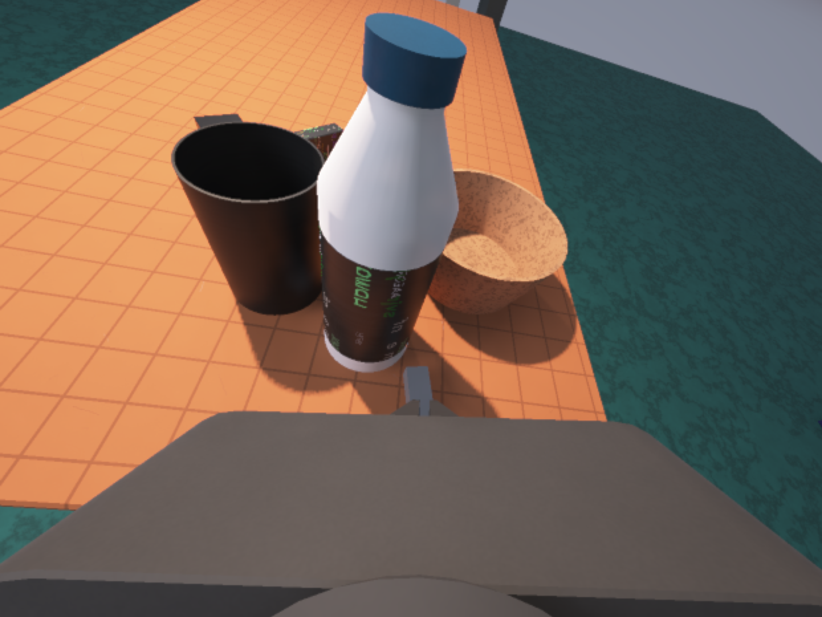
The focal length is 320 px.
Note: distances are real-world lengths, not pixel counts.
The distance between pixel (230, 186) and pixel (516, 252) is 22.9 cm.
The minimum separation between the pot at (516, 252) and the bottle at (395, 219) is 2.1 cm.
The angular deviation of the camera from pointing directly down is 37 deg.
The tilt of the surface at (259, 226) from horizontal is 88 deg.
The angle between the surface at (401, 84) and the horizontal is 90 deg.
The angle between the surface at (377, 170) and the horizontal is 64 deg.
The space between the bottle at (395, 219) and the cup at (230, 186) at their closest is 1.5 cm.
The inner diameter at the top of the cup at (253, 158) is 6.6 cm.
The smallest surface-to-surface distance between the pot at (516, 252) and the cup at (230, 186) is 6.0 cm.
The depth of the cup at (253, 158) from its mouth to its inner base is 9.2 cm.
